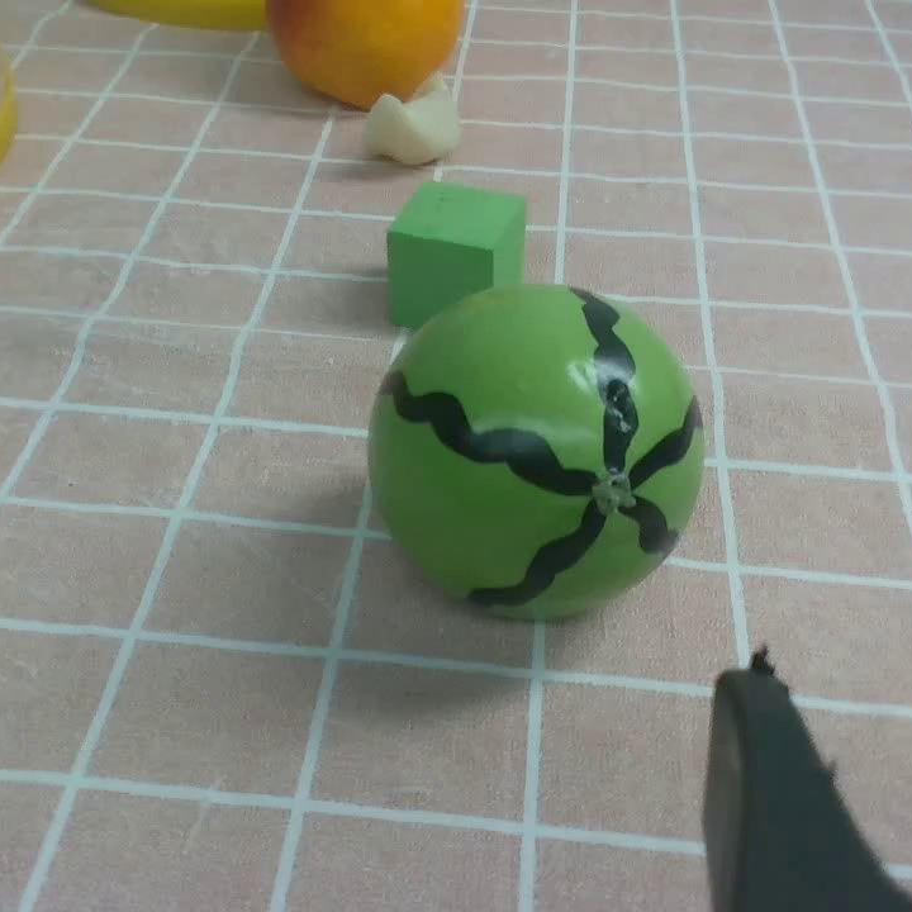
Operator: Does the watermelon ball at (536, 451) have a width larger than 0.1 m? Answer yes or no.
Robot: no
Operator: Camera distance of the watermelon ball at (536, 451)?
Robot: 22.5 cm
